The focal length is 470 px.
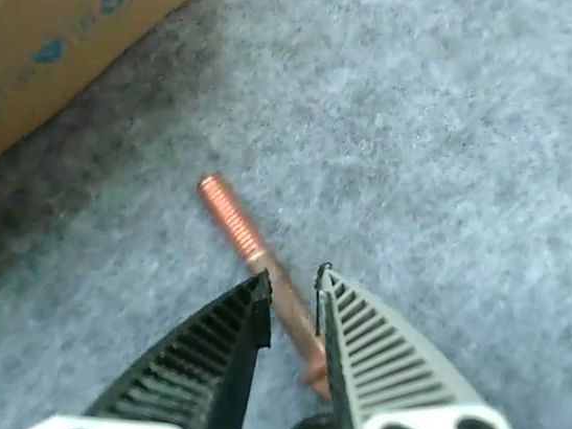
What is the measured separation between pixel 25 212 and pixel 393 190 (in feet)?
0.376

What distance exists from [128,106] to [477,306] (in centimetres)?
12.7

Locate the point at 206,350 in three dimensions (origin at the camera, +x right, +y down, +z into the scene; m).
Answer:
(-0.017, 0.029, 0.100)

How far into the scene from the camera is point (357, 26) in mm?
157

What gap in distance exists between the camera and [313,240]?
147 mm

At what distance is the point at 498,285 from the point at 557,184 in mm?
39

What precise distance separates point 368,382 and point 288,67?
10.5 cm

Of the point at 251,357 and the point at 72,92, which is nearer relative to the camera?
the point at 251,357

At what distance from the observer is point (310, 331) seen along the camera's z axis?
137 mm

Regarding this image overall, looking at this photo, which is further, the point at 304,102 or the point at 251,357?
the point at 304,102

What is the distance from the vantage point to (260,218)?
0.485 feet

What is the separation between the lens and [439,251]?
0.485 ft

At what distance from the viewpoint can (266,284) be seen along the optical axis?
0.124 meters

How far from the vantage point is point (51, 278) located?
14.4 centimetres

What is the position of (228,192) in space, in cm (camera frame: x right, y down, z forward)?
(-1.8, -0.7, 14.5)

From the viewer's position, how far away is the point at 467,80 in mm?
156
